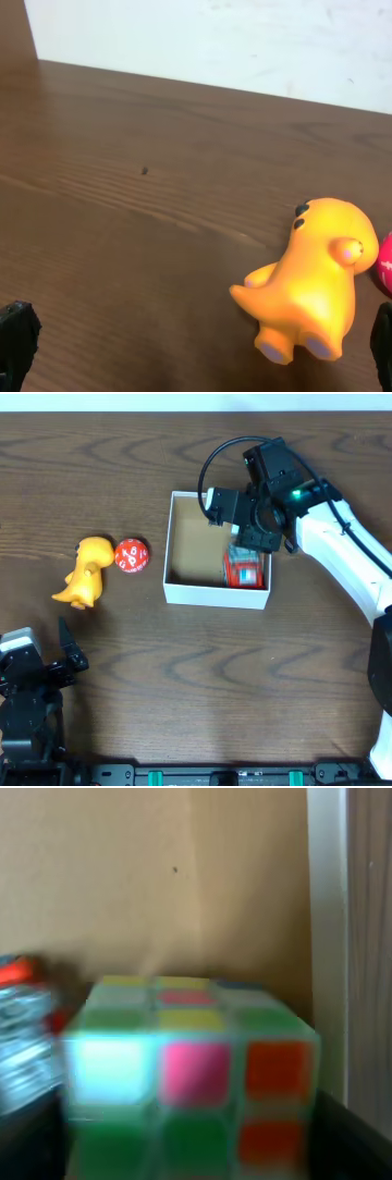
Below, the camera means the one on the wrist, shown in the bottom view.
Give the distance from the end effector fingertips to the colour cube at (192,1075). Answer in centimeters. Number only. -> 2.1
